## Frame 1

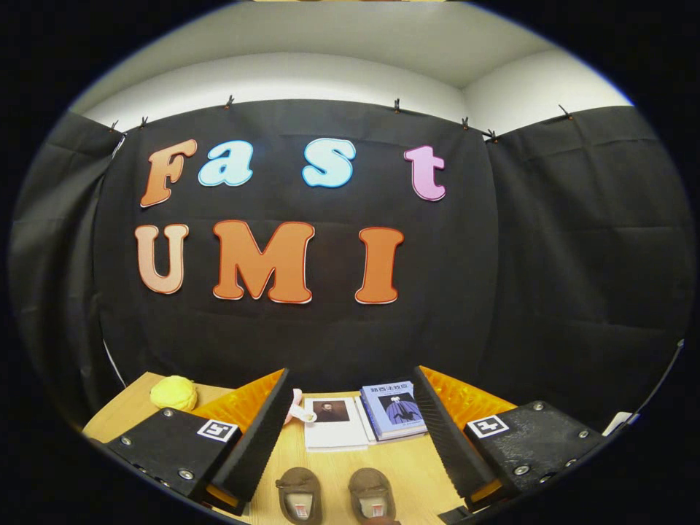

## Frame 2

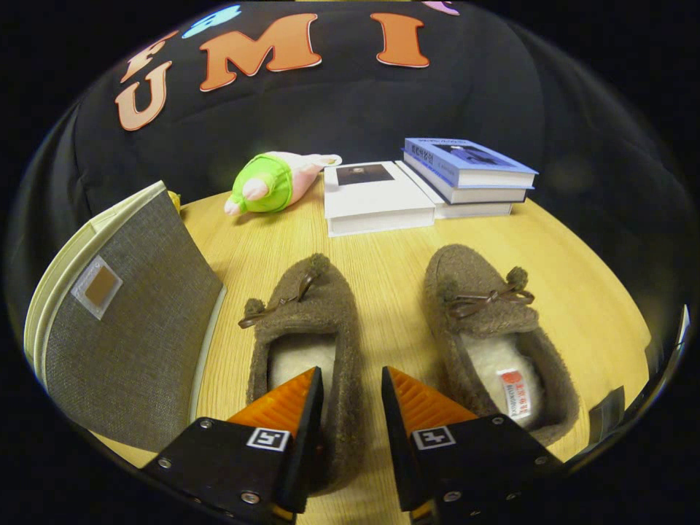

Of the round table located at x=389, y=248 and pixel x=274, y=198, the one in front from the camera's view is the round table located at x=389, y=248.
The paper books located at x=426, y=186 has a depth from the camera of 383mm.
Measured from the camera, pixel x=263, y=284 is 278mm away.
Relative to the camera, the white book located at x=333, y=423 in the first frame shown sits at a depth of 507mm.
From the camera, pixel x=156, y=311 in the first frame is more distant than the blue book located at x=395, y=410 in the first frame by 223mm.
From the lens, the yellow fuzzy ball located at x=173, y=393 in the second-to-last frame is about 453mm away.
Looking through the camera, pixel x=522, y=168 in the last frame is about 287mm away.
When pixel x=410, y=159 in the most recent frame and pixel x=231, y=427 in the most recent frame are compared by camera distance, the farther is pixel x=410, y=159 in the most recent frame.
